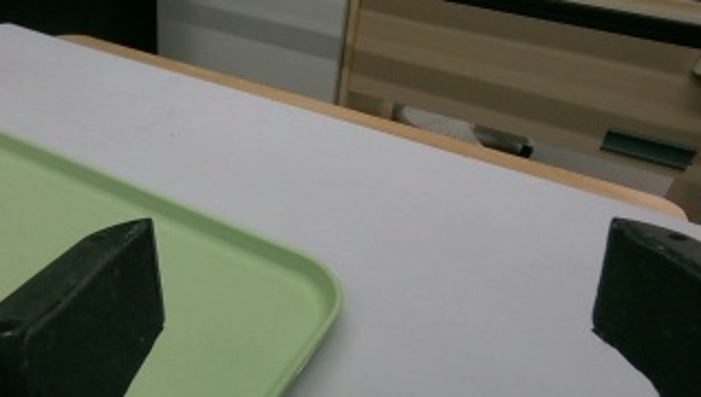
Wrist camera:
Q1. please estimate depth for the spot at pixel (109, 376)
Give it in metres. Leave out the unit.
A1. 0.070

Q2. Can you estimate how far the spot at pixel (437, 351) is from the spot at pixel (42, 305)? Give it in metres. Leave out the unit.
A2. 0.183

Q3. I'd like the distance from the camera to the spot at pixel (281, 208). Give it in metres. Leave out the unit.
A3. 0.304

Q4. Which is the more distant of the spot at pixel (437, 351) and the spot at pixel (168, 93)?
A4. spot at pixel (168, 93)

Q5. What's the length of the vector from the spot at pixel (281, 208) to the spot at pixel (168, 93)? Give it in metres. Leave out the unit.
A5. 0.235

